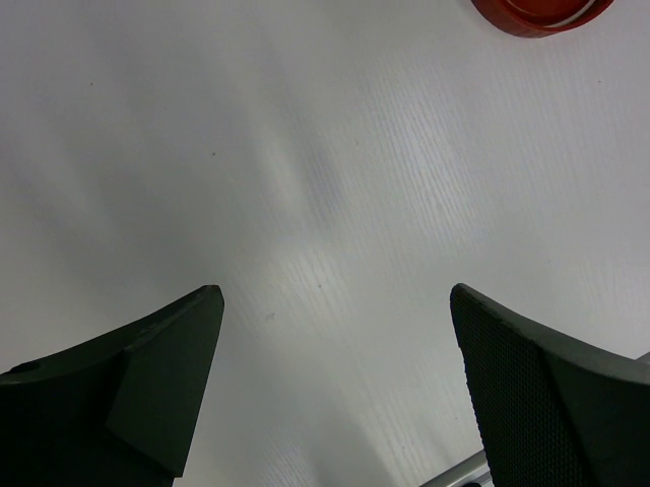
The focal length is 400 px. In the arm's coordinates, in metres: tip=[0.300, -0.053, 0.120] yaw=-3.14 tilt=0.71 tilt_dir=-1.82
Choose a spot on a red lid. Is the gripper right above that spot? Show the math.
Red lid: pixel (520, 17)
Where the gripper would land: (299, 245)
Gap right in the image ≈ 0.138 m
Gap up in the image ≈ 0.139 m
Image right, in the arm's axes = (cos(yaw), sin(yaw)) = (cos(-3.14), sin(-3.14)) = (-1.000, -0.002)
Image up, in the arm's axes = (-sin(yaw), cos(yaw)) = (0.002, -1.000)
Move = gap right × image right + gap up × image up = 0.138 × (-1.000, -0.002) + 0.139 × (0.002, -1.000) = (-0.138, -0.139) m
New position = tip + move = (0.300, -0.053) + (-0.138, -0.139) = (0.162, -0.192) m
Distance to move = √((-0.138)² + (-0.139)²) = 0.196 m
Lined up (within 0.02 m)? 0.196 ≥ 0.02, so no
